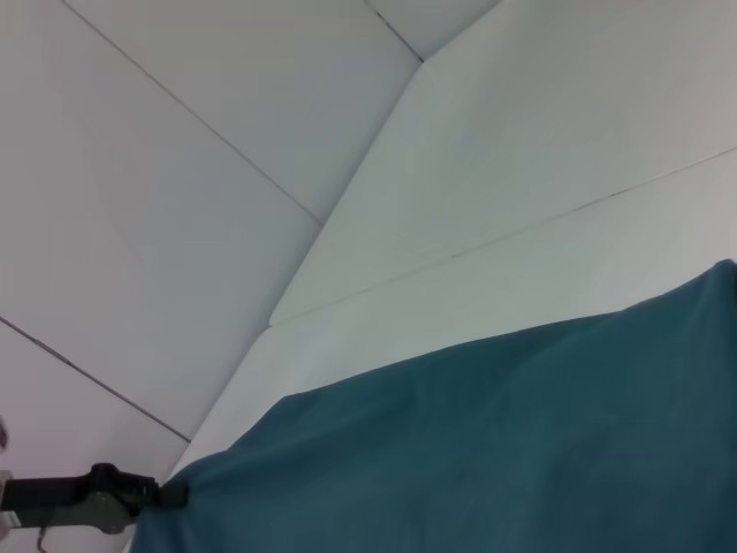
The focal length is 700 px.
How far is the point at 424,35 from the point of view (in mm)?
1240

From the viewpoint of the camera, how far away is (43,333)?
2.820 ft

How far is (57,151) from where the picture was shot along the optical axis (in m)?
0.919

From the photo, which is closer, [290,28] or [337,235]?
[337,235]

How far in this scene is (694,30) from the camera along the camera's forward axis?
0.573m

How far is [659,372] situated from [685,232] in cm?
10.5

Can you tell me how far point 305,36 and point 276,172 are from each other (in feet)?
0.831

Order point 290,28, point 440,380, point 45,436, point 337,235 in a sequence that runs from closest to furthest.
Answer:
1. point 440,380
2. point 45,436
3. point 337,235
4. point 290,28

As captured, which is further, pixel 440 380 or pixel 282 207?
pixel 282 207

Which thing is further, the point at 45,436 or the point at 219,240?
the point at 219,240

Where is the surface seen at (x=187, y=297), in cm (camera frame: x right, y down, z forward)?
(-25.9, 2.5, 96.4)

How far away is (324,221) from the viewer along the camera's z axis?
1.118 meters

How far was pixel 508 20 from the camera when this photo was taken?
3.385 ft

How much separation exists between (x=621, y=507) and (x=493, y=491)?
0.272ft

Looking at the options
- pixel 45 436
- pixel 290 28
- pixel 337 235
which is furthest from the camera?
pixel 290 28

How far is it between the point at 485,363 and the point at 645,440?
16.1cm

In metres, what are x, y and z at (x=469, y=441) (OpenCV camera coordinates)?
(0.058, 0.099, 0.429)

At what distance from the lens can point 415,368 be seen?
0.554 meters

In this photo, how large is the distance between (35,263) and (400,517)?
2.135 feet

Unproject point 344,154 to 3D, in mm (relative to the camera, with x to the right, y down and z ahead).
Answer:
(-51, -208, 1163)

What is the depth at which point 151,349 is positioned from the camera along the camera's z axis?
3.023 feet

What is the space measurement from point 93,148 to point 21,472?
423 millimetres

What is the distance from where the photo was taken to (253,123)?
3.556 ft
